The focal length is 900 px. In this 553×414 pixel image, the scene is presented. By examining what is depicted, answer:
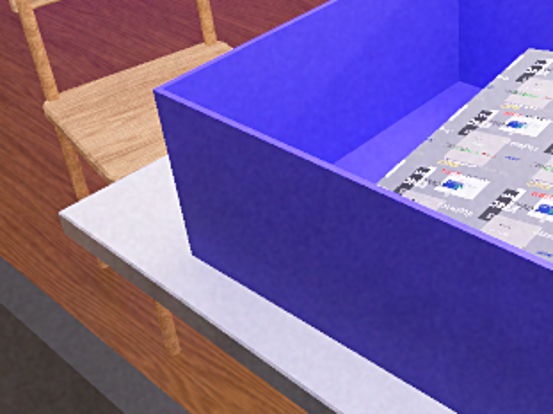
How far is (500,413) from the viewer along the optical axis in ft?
1.959

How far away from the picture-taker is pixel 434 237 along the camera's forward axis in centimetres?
55.7

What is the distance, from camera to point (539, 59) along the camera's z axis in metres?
0.812

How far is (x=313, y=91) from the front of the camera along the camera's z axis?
0.855 meters

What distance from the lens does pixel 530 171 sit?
678mm

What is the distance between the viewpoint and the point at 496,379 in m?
0.582

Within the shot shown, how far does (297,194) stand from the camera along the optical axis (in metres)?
0.649

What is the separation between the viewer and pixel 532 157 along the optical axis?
0.692 metres
